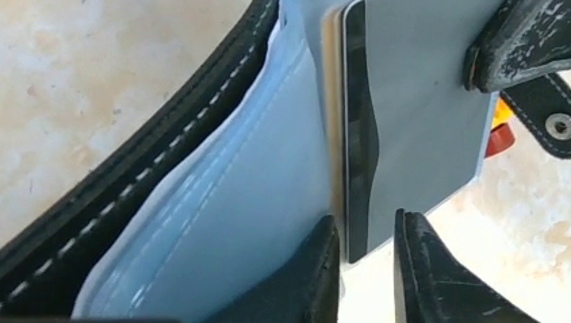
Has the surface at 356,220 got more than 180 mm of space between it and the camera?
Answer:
Nope
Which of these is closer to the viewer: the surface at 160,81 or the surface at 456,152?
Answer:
The surface at 456,152
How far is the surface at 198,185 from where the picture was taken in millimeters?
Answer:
Around 94 mm
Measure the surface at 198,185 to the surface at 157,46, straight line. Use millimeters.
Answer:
Around 190 mm
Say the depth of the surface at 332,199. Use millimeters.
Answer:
Around 133 mm
